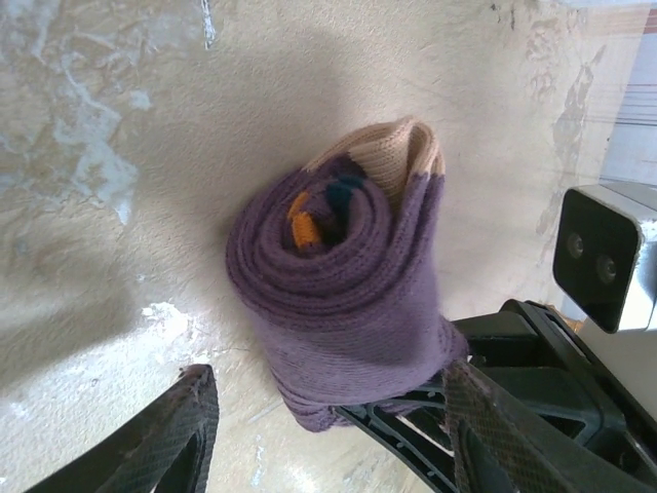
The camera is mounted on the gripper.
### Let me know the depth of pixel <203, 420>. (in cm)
8.6 centimetres

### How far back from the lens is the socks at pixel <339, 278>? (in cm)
9.9 centimetres

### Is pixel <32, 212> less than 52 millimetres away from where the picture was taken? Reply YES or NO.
NO

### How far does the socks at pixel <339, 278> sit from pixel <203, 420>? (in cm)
4.4 centimetres

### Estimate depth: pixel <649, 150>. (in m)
0.492 metres

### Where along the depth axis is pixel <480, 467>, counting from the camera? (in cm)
7.9 centimetres

